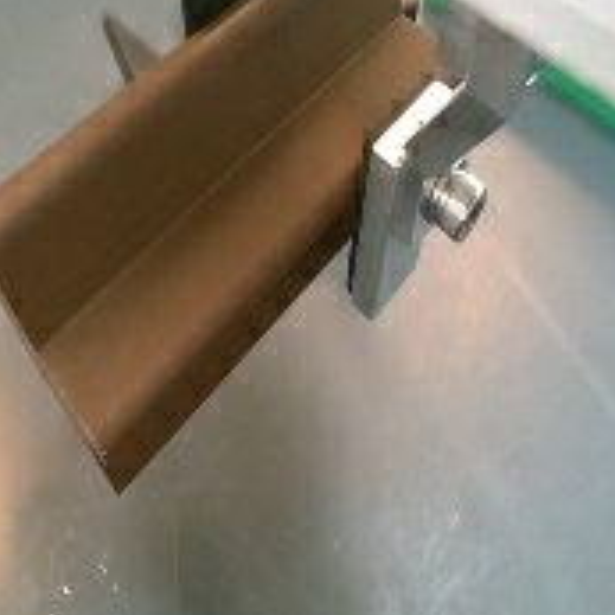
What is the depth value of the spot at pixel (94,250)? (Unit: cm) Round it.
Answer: 11 centimeters
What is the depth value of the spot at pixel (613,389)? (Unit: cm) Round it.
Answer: 23 centimeters
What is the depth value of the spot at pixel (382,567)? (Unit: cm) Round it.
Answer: 20 centimeters
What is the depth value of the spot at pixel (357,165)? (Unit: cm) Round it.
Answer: 13 centimeters
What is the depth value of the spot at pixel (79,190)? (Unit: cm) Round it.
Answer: 11 centimeters
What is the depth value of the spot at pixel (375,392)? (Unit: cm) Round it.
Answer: 23 centimeters
